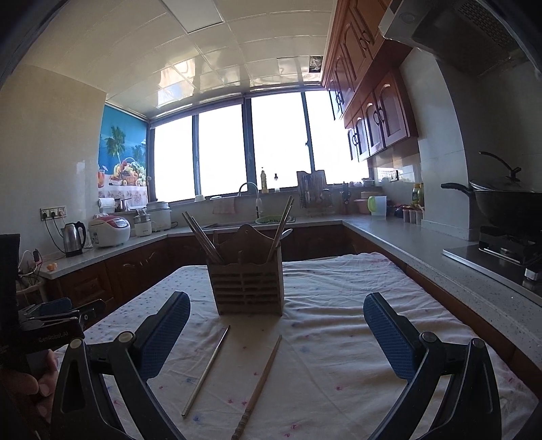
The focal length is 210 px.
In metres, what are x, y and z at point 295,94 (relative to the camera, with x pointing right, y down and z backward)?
(0.229, -1.576, -2.010)

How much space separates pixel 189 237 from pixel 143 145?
158.0 centimetres

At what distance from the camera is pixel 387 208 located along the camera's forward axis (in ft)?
4.842

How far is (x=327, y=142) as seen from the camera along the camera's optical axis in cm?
206.2

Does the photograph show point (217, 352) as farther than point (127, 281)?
No

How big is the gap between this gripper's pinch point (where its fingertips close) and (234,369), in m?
0.209

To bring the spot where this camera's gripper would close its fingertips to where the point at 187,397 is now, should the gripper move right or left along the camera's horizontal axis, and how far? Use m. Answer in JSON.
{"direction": "left", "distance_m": 0.114}

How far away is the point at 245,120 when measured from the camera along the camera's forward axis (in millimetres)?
2101

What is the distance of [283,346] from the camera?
30.2 centimetres

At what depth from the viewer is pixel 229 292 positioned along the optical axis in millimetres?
408

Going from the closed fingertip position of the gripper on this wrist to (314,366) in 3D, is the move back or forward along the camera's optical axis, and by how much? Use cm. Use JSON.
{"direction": "forward", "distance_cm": 11.8}

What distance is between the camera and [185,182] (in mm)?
2278

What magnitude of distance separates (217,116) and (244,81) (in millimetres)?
546

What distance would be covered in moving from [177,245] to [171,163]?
49.37 inches

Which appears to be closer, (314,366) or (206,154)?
(314,366)

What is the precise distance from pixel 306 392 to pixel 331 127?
2348mm

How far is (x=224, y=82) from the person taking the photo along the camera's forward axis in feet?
5.752

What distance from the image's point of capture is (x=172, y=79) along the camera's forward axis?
1432mm

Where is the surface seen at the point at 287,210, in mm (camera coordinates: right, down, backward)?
(23, -42, -398)

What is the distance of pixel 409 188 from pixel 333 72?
122.4 cm

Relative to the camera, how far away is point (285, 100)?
2036 mm

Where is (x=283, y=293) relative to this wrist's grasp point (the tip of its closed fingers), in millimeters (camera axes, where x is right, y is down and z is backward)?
(15, 92, -298)

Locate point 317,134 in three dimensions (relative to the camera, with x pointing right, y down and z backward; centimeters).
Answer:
(45.7, -106.6, -206.5)

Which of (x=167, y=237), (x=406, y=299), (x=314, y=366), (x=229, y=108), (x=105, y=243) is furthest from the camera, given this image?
(x=229, y=108)

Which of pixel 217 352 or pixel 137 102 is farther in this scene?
pixel 137 102

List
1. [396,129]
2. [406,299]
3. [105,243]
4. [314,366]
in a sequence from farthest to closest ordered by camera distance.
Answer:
[105,243] > [396,129] > [406,299] > [314,366]

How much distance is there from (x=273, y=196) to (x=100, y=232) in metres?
1.550
